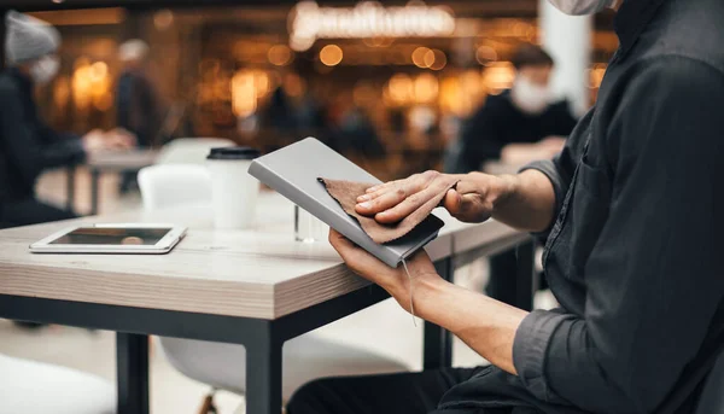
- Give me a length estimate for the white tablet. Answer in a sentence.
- Measured along its longest side, the white tablet is about 0.7 ft.
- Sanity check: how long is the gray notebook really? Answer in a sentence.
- Lengthwise, the gray notebook comes in at around 0.7 ft.
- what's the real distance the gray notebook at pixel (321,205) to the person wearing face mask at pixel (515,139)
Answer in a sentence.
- In the real scene, the gray notebook at pixel (321,205) and the person wearing face mask at pixel (515,139) are separated by 8.5 ft, point to point.
